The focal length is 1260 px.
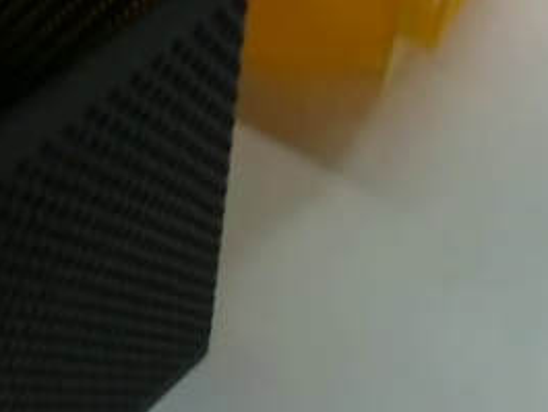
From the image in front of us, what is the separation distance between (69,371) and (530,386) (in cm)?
9.6

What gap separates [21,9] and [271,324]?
7.8 centimetres

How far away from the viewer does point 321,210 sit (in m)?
0.251

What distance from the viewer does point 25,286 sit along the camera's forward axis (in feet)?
0.488

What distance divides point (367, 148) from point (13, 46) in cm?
8.5

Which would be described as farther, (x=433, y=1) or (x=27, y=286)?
(x=433, y=1)

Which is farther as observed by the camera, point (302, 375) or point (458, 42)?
point (458, 42)

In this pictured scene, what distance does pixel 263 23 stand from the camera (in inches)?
9.74

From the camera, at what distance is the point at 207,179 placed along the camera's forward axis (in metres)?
0.172

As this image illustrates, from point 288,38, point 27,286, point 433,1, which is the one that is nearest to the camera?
point 27,286

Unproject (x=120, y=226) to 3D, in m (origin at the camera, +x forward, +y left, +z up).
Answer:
(0.159, 0.019, -0.003)

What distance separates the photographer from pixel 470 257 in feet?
0.817

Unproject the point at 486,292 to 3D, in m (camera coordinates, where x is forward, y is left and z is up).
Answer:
(0.245, -0.042, -0.017)

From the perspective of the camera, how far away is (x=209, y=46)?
0.474 ft

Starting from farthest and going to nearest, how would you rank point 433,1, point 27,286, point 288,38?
point 288,38 > point 433,1 > point 27,286

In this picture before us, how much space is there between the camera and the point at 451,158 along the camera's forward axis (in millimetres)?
261

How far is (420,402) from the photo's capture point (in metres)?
0.232

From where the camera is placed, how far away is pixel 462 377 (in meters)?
0.235

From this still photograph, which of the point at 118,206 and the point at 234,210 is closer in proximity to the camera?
the point at 118,206

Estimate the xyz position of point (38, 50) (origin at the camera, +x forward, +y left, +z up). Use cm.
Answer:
(19.5, 3.6, 2.4)

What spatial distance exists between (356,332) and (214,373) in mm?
29
